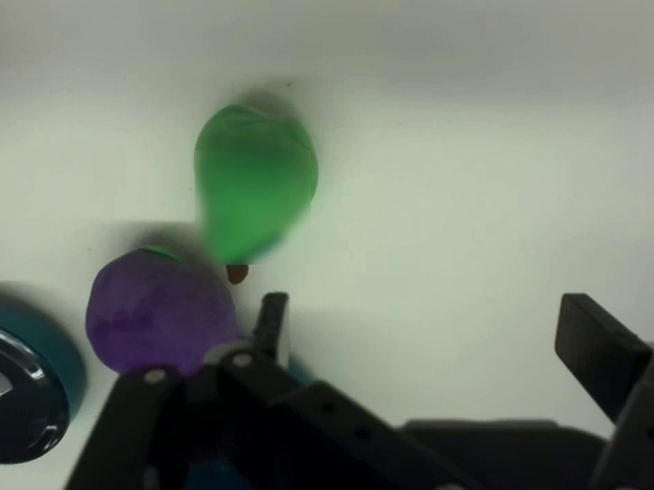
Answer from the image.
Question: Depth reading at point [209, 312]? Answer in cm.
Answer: 28

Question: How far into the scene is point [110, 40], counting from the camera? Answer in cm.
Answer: 26

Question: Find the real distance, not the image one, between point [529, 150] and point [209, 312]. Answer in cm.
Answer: 20

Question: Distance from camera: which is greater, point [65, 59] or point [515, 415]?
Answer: point [515, 415]

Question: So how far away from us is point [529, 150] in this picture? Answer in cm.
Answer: 28

